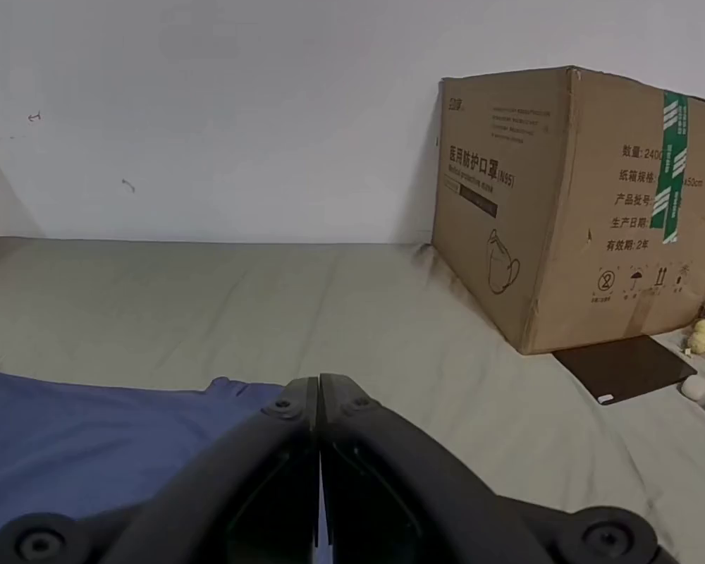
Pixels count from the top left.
Operator: distance from camera to point (482, 159)?
Robot: Depth: 84.4cm.
Operator: distance from camera to point (102, 204)?
Robot: Depth: 105.6cm.
Operator: distance from camera to point (120, 256)?
Robot: Depth: 97.3cm.
